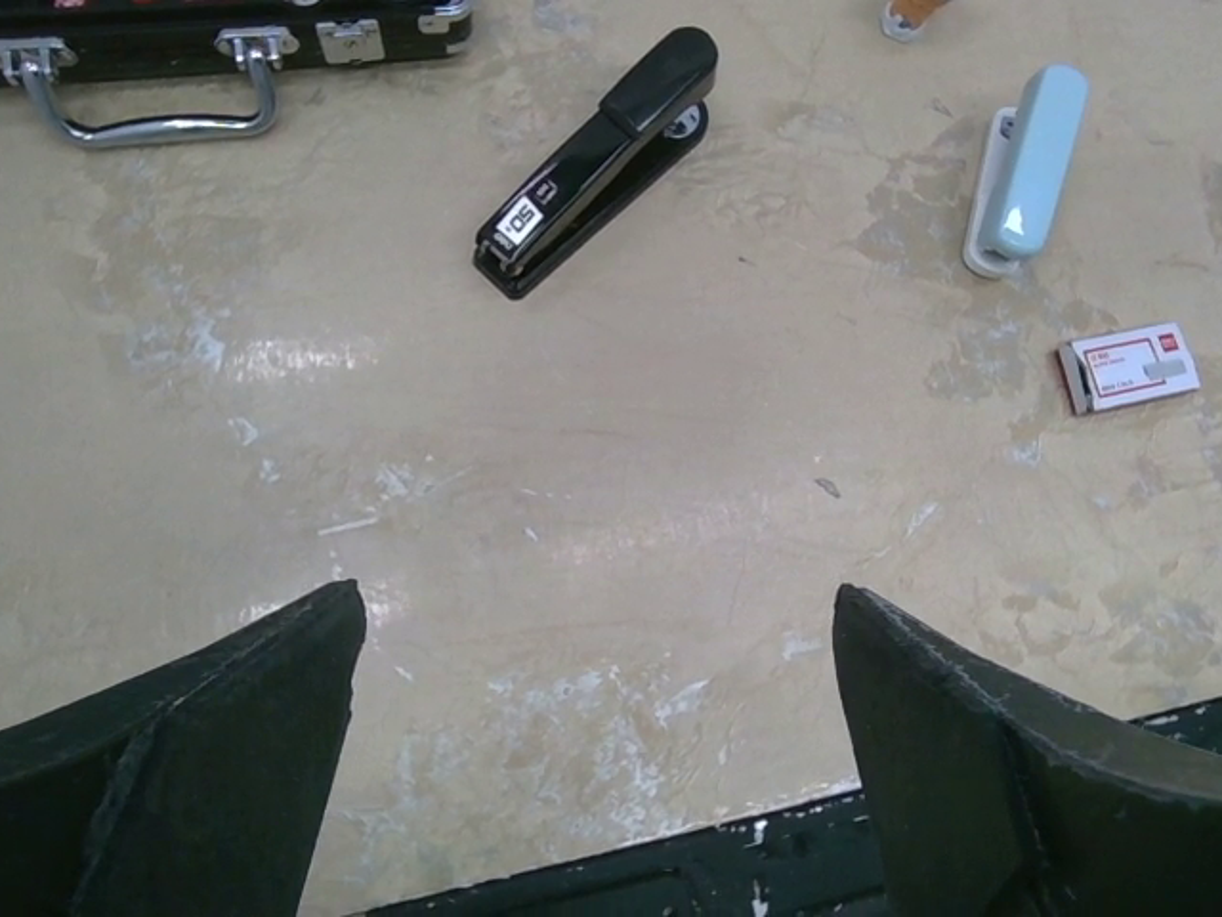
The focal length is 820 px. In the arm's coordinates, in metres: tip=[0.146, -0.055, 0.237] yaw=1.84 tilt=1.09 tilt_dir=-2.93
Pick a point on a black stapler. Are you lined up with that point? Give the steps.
Black stapler: at (644, 128)
Where the gripper would land if it went straight down: (554, 643)
Offset right in the picture ≈ 0.031 m
Offset up in the picture ≈ 0.230 m
Picture right, in the arm's axes = (cos(yaw), sin(yaw)) = (cos(1.84), sin(1.84)) = (-0.266, 0.964)
Picture up, in the arm's axes = (-sin(yaw), cos(yaw)) = (-0.964, -0.266)
Move = offset right * picture right + offset up * picture up = 0.031 * (-0.266, 0.964) + 0.230 * (-0.964, -0.266) = (-0.230, -0.031) m
Target = tip + move = (0.146, -0.055) + (-0.230, -0.031) = (-0.084, -0.086) m
Length of the move = sqrt((-0.230)^2 + (-0.031)^2) = 0.232 m
Lined up (within 0.02 m)? 0.232 >= 0.02, so no
